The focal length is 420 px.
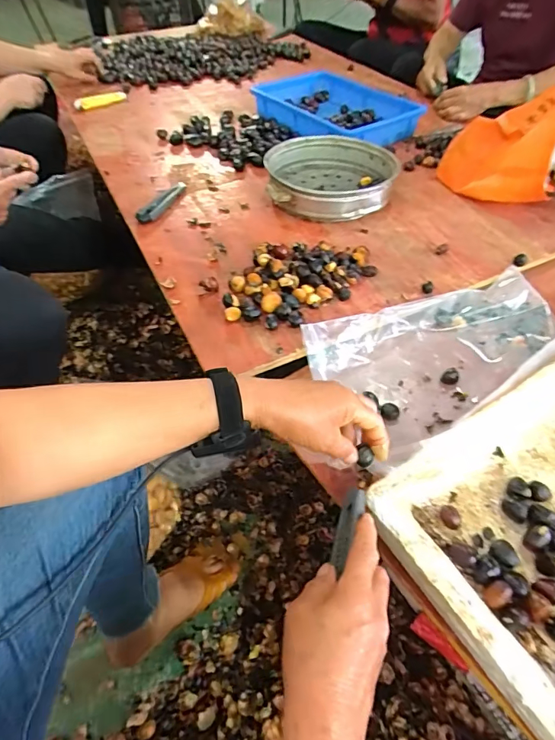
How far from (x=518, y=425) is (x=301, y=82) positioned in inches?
43.46

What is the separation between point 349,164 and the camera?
877 millimetres

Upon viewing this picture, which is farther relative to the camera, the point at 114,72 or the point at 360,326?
the point at 114,72

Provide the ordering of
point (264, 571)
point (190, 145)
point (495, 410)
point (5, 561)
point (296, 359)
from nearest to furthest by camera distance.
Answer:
point (5, 561) → point (495, 410) → point (296, 359) → point (264, 571) → point (190, 145)

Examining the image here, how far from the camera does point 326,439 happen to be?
383 millimetres

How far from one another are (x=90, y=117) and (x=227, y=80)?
0.501 meters

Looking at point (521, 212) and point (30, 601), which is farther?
point (521, 212)

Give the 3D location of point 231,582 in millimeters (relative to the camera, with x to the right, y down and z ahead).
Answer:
(-79, 363, 726)

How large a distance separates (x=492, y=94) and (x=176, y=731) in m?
1.446

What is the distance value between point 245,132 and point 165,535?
92.0cm

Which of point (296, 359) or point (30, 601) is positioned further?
point (296, 359)

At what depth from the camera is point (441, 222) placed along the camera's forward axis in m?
0.771

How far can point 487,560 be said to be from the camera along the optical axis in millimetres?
381

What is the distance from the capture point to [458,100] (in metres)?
1.065

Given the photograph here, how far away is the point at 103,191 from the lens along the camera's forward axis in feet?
5.479

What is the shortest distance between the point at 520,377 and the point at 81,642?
773mm

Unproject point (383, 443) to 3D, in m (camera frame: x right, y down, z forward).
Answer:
(0.106, 0.074, 0.424)

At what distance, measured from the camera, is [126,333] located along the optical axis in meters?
1.035

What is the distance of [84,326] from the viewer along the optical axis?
105.4 cm

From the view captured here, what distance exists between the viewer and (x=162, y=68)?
4.431ft

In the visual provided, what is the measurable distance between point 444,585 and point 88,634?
0.628 m

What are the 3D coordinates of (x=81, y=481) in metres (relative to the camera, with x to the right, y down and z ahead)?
(-0.153, 0.086, 0.330)

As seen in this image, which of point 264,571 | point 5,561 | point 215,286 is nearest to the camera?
point 5,561
